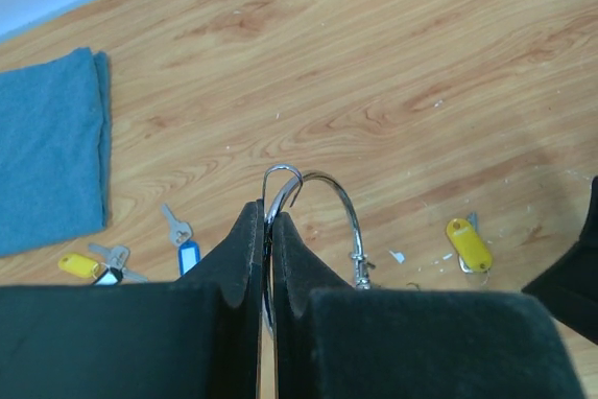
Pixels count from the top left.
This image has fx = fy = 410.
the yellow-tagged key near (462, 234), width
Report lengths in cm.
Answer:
2.3
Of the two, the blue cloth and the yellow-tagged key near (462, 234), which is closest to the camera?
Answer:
yellow-tagged key
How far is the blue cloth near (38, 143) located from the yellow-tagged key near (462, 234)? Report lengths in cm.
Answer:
48.1
